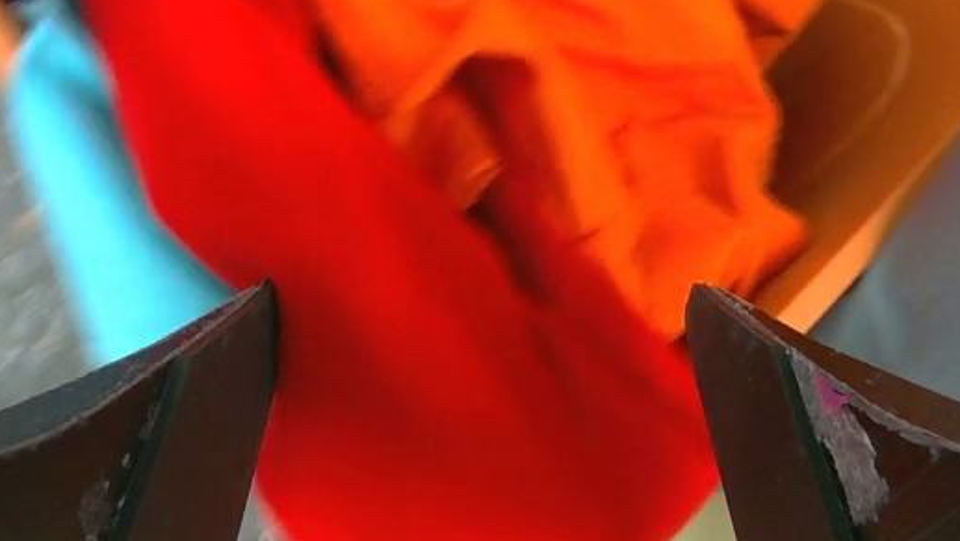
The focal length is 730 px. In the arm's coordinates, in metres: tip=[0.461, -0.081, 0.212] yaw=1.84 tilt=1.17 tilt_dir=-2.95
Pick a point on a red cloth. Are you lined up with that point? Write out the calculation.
Red cloth: at (485, 432)
Going straight down, the gripper lands at: (466, 317)
Gap right in the image ≈ 0.004 m
Gap up in the image ≈ -0.026 m
Image right, in the arm's axes = (cos(yaw), sin(yaw)) = (cos(1.84), sin(1.84)) = (-0.266, 0.964)
Image up, in the arm's axes = (-sin(yaw), cos(yaw)) = (-0.964, -0.266)
Move = gap right × image right + gap up × image up = 0.004 × (-0.266, 0.964) + (-0.026) × (-0.964, -0.266) = (0.024, 0.011) m
New position = tip + move = (0.461, -0.081) + (0.024, 0.011) = (0.485, -0.070) m
Length of the move = √(0.024² + 0.011²) = 0.026 m
Lined up (within 0.02 m)? 0.026 ≥ 0.02, so no
